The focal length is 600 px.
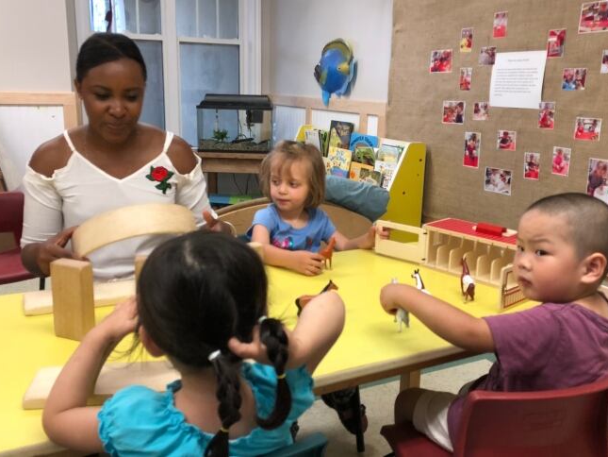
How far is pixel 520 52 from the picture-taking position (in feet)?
8.28

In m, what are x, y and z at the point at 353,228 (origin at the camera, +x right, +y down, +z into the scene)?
(0.23, 0.00, 2.74)

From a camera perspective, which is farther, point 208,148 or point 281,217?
point 208,148

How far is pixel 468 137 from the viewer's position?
2820 millimetres

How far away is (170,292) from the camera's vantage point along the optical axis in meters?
0.77

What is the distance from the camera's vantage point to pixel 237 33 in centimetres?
494

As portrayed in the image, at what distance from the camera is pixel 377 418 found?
7.19 feet

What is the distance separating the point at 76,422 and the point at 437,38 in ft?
8.58

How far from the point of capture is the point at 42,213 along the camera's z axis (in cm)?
157

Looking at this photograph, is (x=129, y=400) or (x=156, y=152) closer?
(x=129, y=400)

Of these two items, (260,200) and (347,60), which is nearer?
(260,200)

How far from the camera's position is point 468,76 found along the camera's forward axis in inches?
110

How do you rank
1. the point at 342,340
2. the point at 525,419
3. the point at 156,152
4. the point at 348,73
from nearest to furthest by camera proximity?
the point at 525,419 < the point at 342,340 < the point at 156,152 < the point at 348,73

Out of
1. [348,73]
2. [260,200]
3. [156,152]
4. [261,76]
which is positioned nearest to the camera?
[156,152]

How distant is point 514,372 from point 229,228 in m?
0.86

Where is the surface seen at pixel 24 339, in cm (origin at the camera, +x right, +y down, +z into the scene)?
(-56, 22, 119)

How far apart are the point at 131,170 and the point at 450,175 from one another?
1.80 metres

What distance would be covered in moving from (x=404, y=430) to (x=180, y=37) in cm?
411

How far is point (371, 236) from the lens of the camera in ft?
6.28

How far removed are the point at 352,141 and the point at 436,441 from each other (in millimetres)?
2447

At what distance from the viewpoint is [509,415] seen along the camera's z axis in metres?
1.01

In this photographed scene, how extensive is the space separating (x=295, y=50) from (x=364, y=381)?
3.75 meters

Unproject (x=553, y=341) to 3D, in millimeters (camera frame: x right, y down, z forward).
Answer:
(443, 200, 1058)
